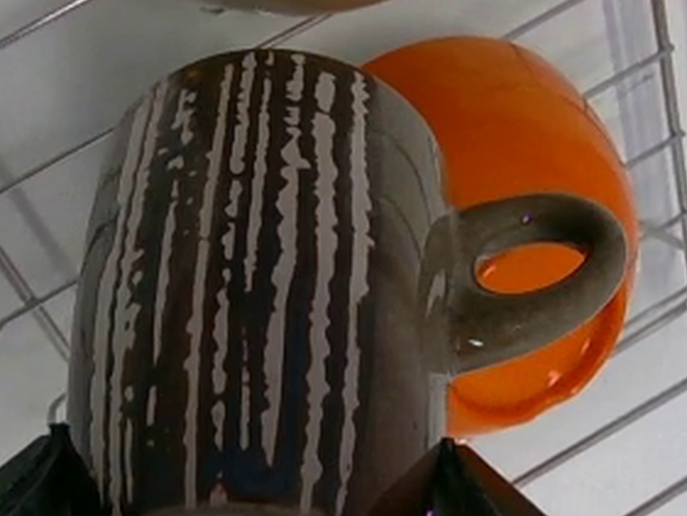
Can you estimate how far the spot at [587, 282] is from the spot at [81, 147]? Give it in m. Answer: 0.151 m
i need the depth for the spot at [282, 324]
Give it in m. Answer: 0.122 m
How far is the spot at [81, 147] from where the picture was taken? Give it in m. Answer: 0.255 m
Is the spot at [587, 282] less than 0.1 m out from the lens? Answer: nope
Can you tell me which is farther away, the spot at [57, 502] or the spot at [477, 231]? Answer: the spot at [477, 231]
Not the pixel distance, the real one: how far is the spot at [57, 502] from the spot at [147, 284]? Give it in m. Answer: 0.031 m
